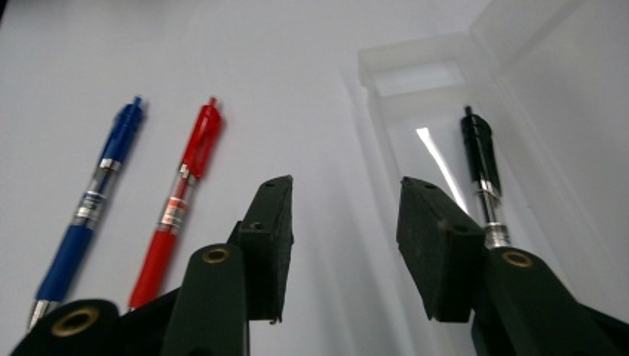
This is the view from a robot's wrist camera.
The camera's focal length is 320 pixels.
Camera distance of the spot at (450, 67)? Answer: approximately 21.8 centimeters
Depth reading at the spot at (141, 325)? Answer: approximately 6.1 centimeters
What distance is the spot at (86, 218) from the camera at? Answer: approximately 17.9 centimeters
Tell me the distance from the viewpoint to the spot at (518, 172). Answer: approximately 17.8 centimeters
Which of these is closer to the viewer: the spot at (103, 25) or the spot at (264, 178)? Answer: the spot at (264, 178)
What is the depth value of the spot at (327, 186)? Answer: approximately 18.5 centimeters
